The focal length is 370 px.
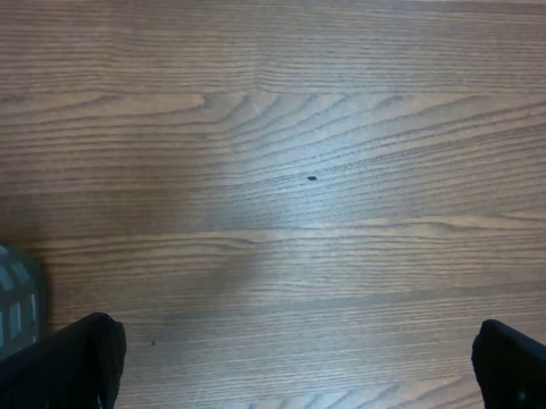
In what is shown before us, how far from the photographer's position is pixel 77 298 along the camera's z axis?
32.7 centimetres

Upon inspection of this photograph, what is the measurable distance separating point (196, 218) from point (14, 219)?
0.149 metres

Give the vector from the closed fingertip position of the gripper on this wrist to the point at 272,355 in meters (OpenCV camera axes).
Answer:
(-0.005, 0.106, 0.248)

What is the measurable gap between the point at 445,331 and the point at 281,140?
9.82 inches

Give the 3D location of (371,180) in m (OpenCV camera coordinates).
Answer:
(0.094, -0.023, 0.348)

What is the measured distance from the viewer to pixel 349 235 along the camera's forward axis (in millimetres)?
347

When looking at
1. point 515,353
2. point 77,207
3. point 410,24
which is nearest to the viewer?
point 515,353

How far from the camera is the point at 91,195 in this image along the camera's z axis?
327 mm

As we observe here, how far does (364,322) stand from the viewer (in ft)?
1.150

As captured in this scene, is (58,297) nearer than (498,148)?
Yes

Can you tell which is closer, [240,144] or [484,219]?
[240,144]

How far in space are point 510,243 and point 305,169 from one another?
22.6 centimetres

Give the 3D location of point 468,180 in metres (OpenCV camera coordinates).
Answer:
(0.195, -0.025, 0.357)

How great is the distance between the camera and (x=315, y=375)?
347mm

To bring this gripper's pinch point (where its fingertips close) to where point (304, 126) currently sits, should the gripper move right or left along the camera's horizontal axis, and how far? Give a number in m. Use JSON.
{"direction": "right", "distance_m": 0.024}

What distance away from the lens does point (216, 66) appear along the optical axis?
333 millimetres

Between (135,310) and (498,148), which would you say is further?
(498,148)

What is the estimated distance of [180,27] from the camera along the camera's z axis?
33.0 cm

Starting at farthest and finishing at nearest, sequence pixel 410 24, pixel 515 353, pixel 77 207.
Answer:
1. pixel 410 24
2. pixel 77 207
3. pixel 515 353

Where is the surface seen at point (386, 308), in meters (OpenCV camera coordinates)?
(0.110, 0.101, 0.352)

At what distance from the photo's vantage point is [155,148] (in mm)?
330

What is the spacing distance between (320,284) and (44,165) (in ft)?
0.858

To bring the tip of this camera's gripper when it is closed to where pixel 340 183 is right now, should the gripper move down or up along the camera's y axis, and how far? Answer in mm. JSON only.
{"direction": "up", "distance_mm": 54}

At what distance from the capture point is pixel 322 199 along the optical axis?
34.4 centimetres

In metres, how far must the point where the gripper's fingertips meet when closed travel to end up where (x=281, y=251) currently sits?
0.247

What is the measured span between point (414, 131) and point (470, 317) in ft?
0.646
